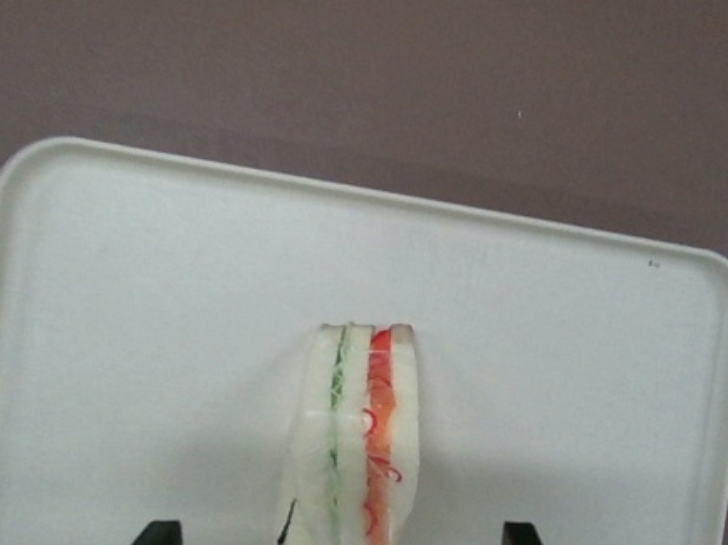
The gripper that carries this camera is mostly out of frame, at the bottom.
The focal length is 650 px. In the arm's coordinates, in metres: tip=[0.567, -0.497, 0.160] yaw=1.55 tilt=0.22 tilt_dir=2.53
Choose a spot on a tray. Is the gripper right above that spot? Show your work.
Tray: at (158, 289)
Going straight down, the gripper lands at: (334, 467)
Gap right in the image ≈ -0.080 m
Gap up in the image ≈ 0.076 m
Image right, in the arm's axes = (cos(yaw), sin(yaw)) = (cos(1.55), sin(1.55)) = (0.021, 1.000)
Image up, in the arm's axes = (-sin(yaw), cos(yaw)) = (-1.000, 0.021)
Move = gap right * image right + gap up * image up = -0.080 * (0.021, 1.000) + 0.076 * (-1.000, 0.021) = (-0.078, -0.078) m
Target = tip + move = (0.567, -0.497) + (-0.078, -0.078) = (0.489, -0.575) m
Distance to move = sqrt((-0.078)^2 + (-0.078)^2) = 0.110 m
Lined up (within 0.02 m)? 0.110 >= 0.02, so no
